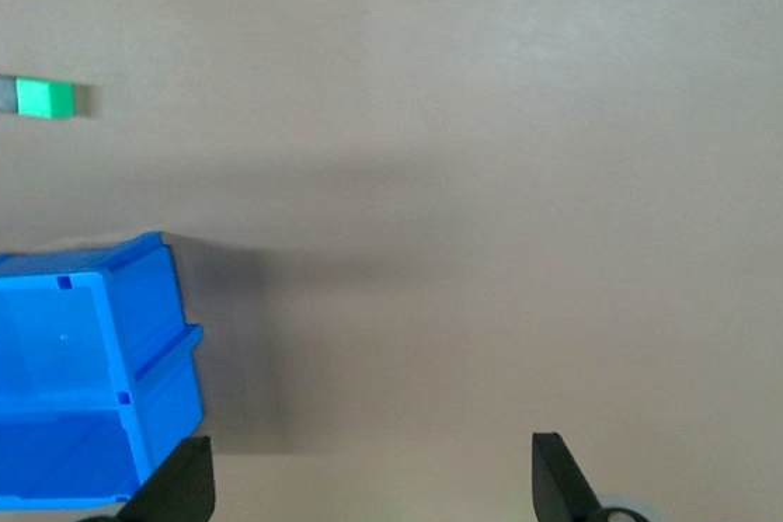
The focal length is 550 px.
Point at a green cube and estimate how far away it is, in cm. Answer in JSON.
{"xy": [45, 98], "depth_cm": 54.0}
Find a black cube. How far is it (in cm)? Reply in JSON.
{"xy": [2, 93], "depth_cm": 54.3}
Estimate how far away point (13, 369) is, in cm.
68.2
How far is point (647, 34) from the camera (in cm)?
50.9
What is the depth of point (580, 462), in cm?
64.9
